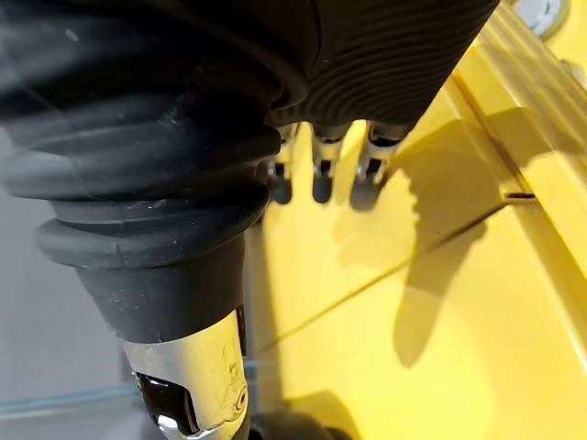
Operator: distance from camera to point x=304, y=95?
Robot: Around 0.070 meters.
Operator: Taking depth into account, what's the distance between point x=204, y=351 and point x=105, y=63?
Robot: Around 0.061 meters.
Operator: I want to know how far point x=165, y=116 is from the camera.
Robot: Around 0.046 meters.
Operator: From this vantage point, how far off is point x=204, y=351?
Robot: Around 0.068 meters.
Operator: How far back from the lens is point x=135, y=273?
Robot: Around 0.055 meters.
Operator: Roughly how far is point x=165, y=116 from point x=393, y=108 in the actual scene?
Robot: Around 0.069 meters.
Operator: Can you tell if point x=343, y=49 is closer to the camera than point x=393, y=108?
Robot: Yes.
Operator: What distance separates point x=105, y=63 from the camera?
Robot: Around 0.039 meters.
